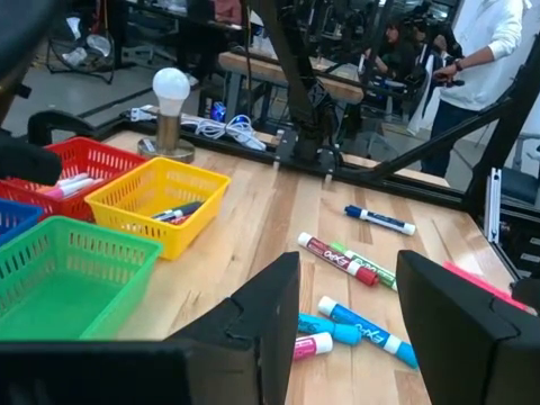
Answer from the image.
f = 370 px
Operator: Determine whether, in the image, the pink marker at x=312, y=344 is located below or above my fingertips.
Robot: Below.
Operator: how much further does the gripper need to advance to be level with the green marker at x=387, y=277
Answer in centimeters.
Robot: 31.3 centimeters.
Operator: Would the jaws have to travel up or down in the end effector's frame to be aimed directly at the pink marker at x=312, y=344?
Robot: Down.
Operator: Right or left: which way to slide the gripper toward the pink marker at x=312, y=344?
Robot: Left.
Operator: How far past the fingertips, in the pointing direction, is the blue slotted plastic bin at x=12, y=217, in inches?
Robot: 9.0 inches.
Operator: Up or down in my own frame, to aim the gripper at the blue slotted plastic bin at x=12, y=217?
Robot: Down.
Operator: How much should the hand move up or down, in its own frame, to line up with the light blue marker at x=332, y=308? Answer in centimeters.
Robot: 18.3 centimeters down.
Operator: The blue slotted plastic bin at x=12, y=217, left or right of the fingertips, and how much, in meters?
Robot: 0.308 meters left.
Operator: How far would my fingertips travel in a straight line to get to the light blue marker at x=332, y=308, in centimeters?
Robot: 29.7 centimeters.
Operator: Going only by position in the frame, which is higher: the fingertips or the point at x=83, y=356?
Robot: The fingertips.
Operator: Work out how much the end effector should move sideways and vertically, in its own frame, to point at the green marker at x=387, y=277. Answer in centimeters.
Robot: 7.7 centimeters right and 19.1 centimeters down.
